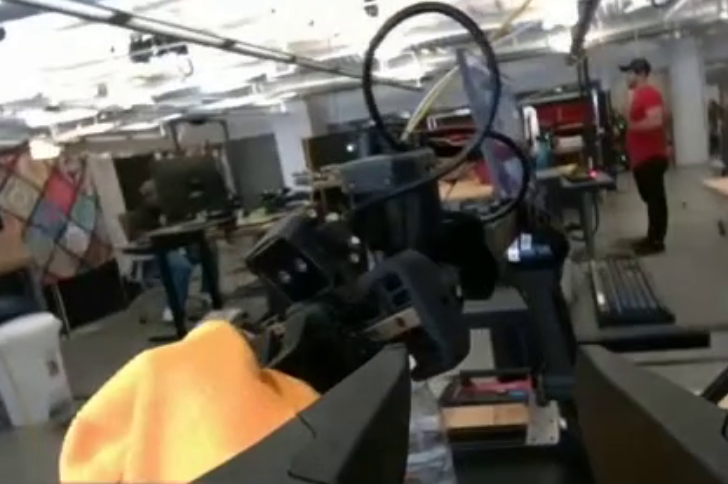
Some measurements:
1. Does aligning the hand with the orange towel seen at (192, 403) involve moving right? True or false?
false
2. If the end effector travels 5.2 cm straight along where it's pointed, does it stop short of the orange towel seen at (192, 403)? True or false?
true
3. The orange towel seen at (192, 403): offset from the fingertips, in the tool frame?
10.7 cm left; 6.6 cm down; 8.8 cm forward
